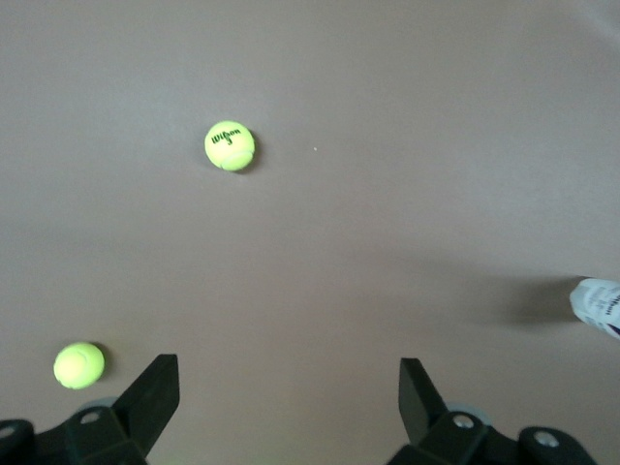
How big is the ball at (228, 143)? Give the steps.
True span ≈ 7.0 cm
Opposite edges: (212, 127), (248, 164)
Apparent span = √((248 - 212)² + (164 - 127)²) = 52 px
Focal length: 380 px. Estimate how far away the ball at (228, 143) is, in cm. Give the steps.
Distance from the camera = focal length · true span / apparent span = 380 · 7.0 / 52 = 51.2 cm
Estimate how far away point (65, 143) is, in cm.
57.8
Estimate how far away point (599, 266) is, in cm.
58.5
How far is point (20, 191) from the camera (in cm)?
59.0
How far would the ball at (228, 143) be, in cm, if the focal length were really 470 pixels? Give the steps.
Distance from the camera = focal length · true span / apparent span = 470 · 7.0 / 52 = 63.3 cm
